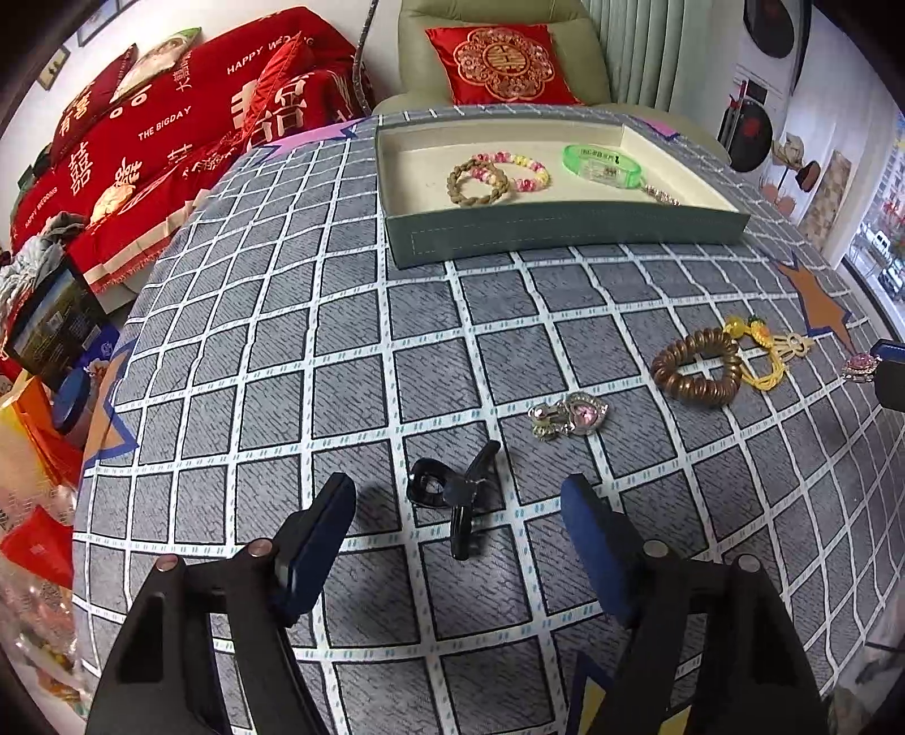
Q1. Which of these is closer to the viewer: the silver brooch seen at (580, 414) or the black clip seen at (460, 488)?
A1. the black clip

